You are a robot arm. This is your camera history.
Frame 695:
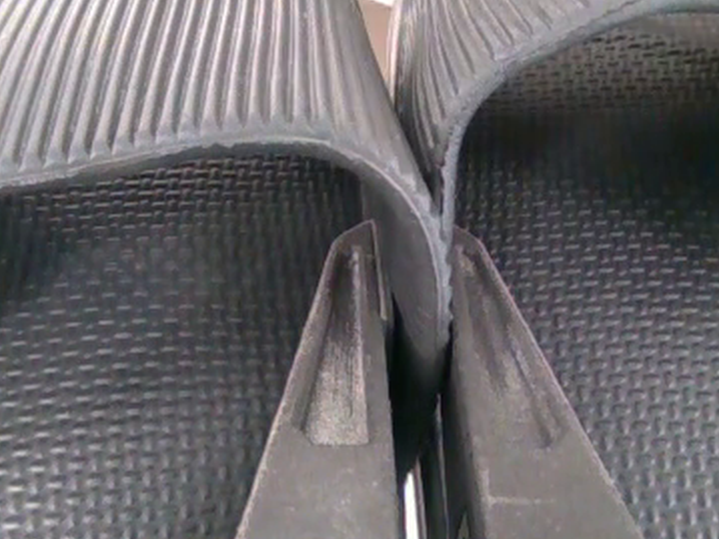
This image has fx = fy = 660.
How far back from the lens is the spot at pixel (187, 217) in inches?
6.8 in
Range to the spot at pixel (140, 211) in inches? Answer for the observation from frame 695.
6.8 in
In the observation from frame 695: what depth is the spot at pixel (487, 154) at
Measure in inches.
7.4 in
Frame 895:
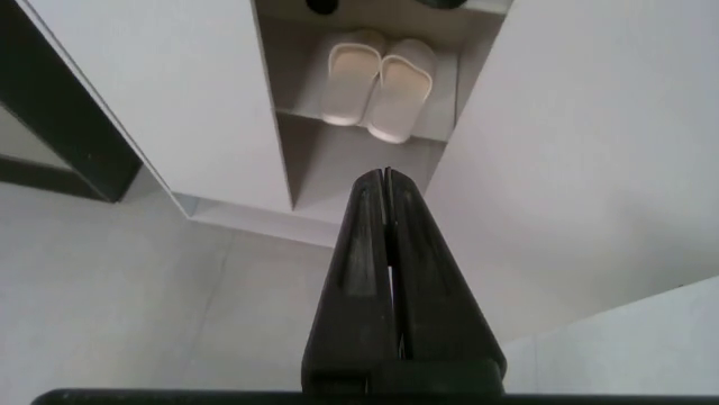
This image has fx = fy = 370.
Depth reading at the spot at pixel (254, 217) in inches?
36.8 in
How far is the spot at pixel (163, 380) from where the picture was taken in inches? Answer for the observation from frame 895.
29.5 in
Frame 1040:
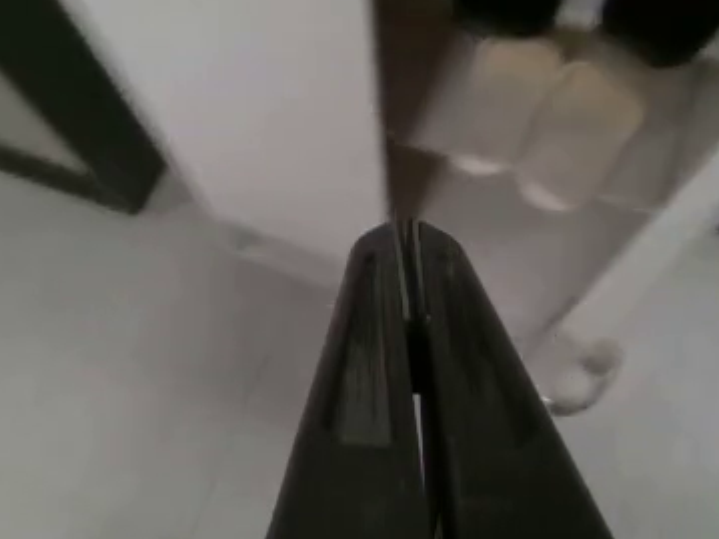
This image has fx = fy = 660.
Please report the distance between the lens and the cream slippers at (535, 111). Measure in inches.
28.3 in
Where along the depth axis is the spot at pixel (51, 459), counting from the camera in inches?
36.7 in
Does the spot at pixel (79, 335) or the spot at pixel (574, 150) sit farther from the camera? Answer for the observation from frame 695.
the spot at pixel (574, 150)
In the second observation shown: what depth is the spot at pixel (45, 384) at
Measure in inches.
27.9 in
